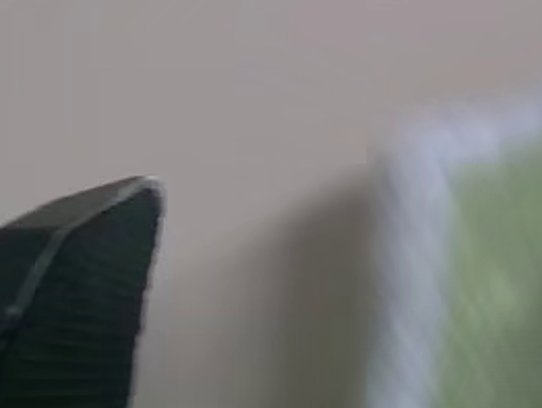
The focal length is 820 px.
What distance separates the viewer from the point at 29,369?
0.07 m

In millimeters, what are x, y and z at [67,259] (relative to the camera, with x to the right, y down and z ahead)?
(-18, 5, 77)

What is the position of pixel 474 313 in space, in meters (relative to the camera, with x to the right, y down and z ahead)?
(0.029, 0.015, 0.113)

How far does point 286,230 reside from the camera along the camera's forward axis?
131 millimetres

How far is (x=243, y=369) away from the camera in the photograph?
0.11 m

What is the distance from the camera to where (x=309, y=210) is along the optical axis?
0.435ft

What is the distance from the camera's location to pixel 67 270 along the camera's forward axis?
0.08m

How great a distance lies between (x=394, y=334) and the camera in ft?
0.37

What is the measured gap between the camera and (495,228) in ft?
0.40

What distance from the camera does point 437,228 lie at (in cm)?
12.4

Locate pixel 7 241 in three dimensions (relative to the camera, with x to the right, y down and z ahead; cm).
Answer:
(-2.4, 0.3, 7.8)

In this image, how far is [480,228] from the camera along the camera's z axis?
0.403 feet
